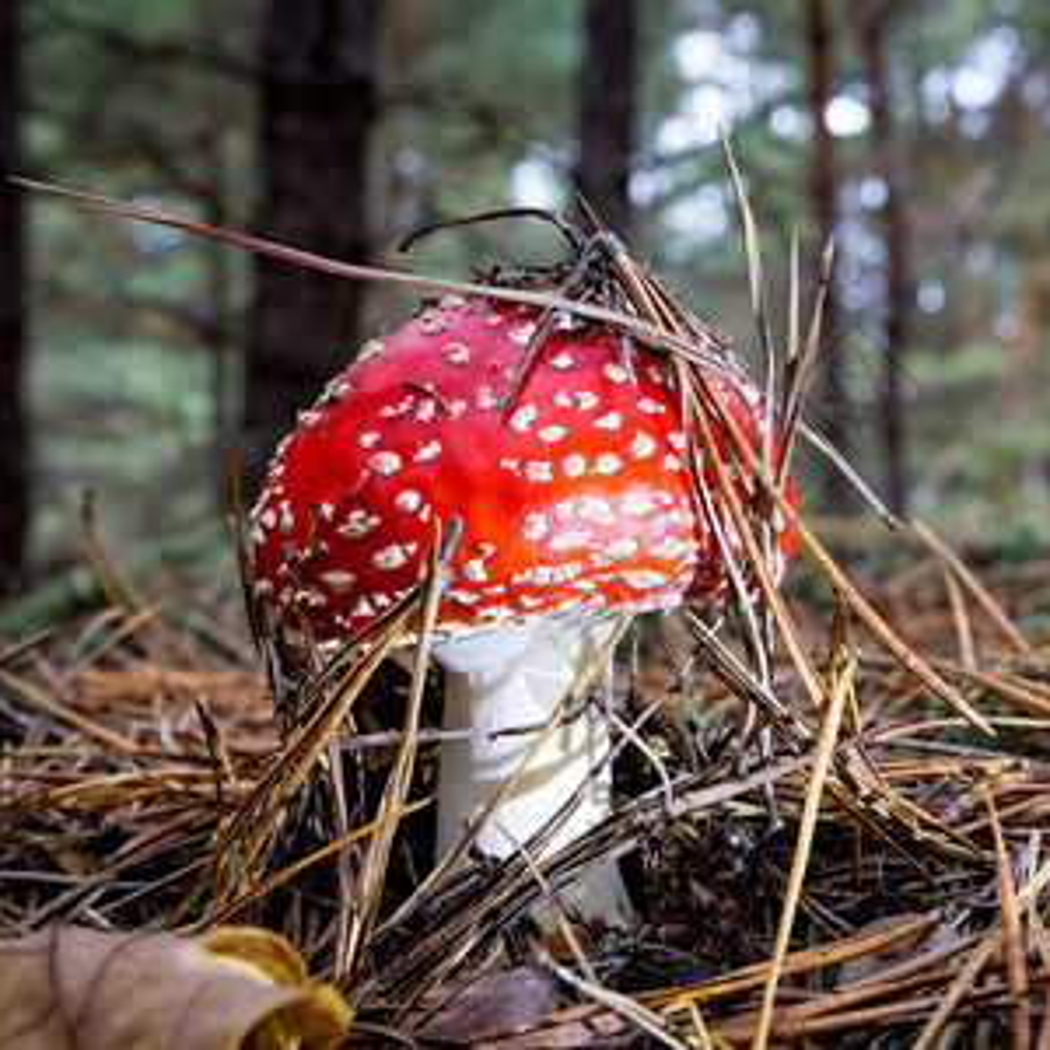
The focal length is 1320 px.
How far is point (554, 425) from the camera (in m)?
0.169
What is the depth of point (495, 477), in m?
0.167
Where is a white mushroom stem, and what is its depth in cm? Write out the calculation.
Pixel: (505, 733)
Edge pixels: (519, 624), (582, 908)
Size in the image = √((582 - 519)² + (908 - 624)²) = 291 px
Actual size ≈ 4.2 cm
Depth = focal length × actual size / size in the image = 1320 × 4.2 / 291 = 19.1 cm
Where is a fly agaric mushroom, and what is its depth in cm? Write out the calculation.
Pixel: (523, 530)
Edge pixels: (467, 299), (551, 845)
Size in the image = √((551 - 467)² + (845 - 299)²) = 552 px
Actual size ≈ 7.2 cm
Depth = focal length × actual size / size in the image = 1320 × 7.2 / 552 = 17.2 cm
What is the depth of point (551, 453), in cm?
16.8
